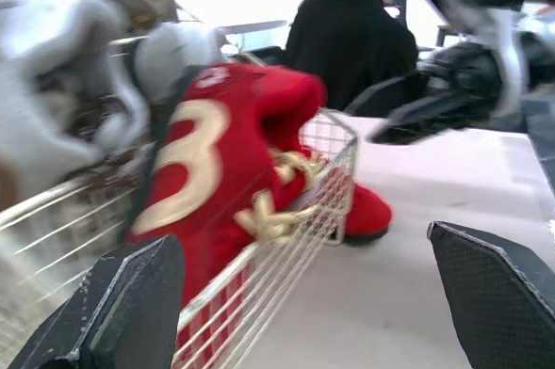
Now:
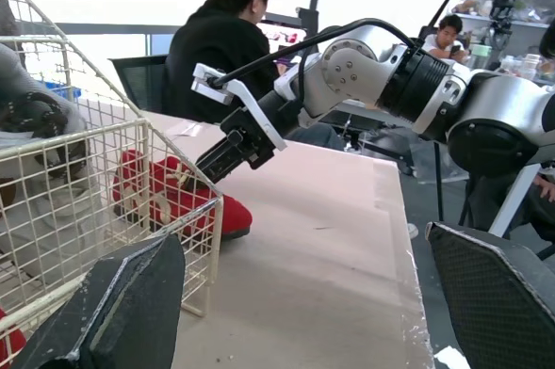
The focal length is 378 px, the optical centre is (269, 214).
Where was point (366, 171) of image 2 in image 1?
[495, 146]
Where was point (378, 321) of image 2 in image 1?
hidden
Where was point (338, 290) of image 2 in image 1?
hidden
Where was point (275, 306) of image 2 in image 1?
[430, 276]
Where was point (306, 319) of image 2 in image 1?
hidden
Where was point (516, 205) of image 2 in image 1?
out of view
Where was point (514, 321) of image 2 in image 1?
on the gripper
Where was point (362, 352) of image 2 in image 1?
hidden
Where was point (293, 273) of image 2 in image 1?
hidden
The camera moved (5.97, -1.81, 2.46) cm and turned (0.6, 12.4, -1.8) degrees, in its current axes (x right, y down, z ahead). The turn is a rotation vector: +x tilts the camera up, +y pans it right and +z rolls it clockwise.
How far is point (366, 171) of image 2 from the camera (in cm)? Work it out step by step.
In image 1: (495, 146)
Lens distortion: small
Without the rotation = (495, 146) rotated by (-0.6, -12.4, 1.8) degrees = (397, 162)
Shift in x = 397 - 366 = 31 px
Pixels from centre = 397 - 269 = 128 px
Depth = (focal length * move right - pixels from centre * move ahead) / shift = (378 * 5.97 - 128 * 2.46) / 31 = (2256.66 - 314.88) / 31 = 1941.78 / 31 = 62.6 cm
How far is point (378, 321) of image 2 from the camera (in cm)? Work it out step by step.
In image 1: hidden, so can't triangulate
Depth by eye ~ 32.4 cm
